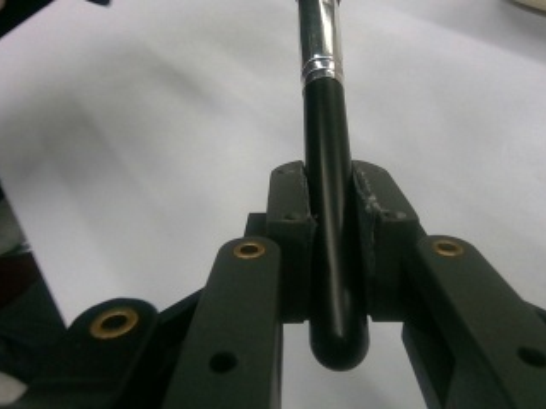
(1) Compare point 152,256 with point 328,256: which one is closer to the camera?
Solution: Point 328,256
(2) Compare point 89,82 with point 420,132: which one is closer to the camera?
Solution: Point 420,132
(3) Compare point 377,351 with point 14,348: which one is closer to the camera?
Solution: Point 377,351
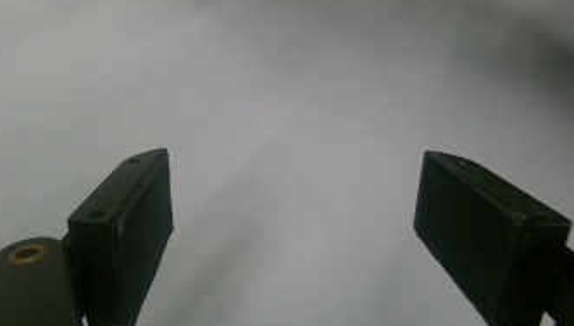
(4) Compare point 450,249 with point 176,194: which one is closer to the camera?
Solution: Point 450,249
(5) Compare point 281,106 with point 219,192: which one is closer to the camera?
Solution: Point 219,192
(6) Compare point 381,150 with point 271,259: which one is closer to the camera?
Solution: Point 271,259
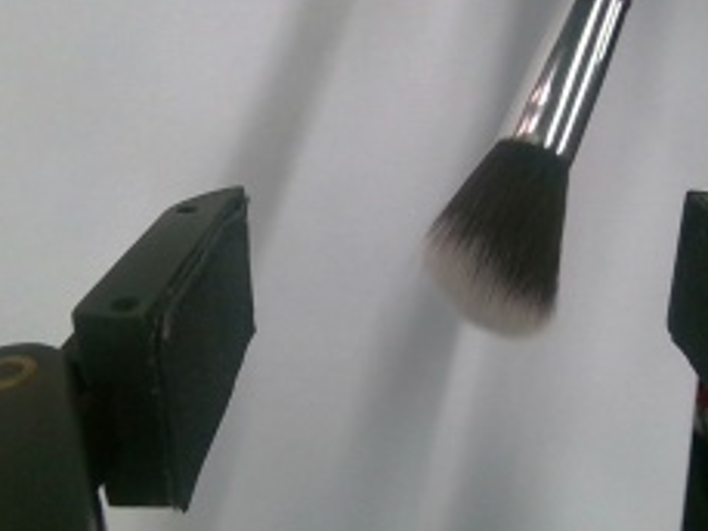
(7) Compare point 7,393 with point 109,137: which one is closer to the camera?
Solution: Point 7,393
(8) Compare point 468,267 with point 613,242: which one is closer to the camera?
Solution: Point 468,267
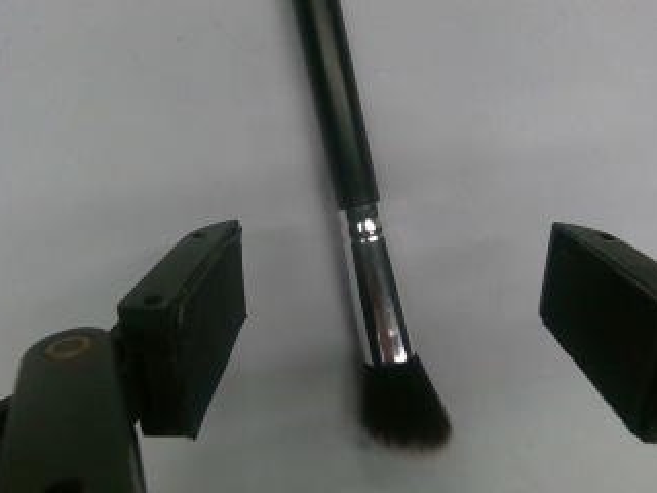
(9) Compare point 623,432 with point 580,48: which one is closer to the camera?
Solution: Point 580,48
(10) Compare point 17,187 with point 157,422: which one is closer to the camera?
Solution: Point 157,422
